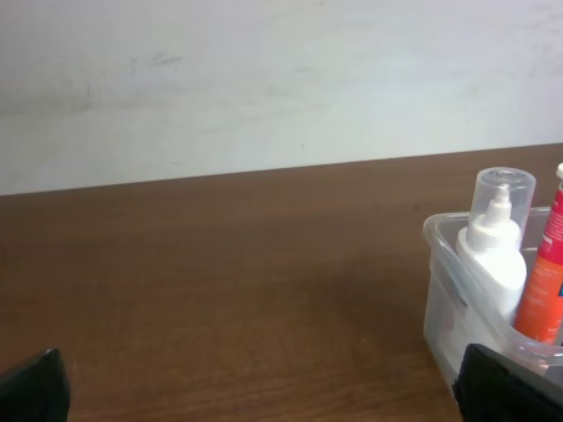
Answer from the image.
true width of the white bottle at (487, 240) - 3.2 centimeters
the white bottle at (487, 240) z distance from camera - 24.6 centimeters
max dimension of the white bottle at (487, 240) - 6.5 centimeters
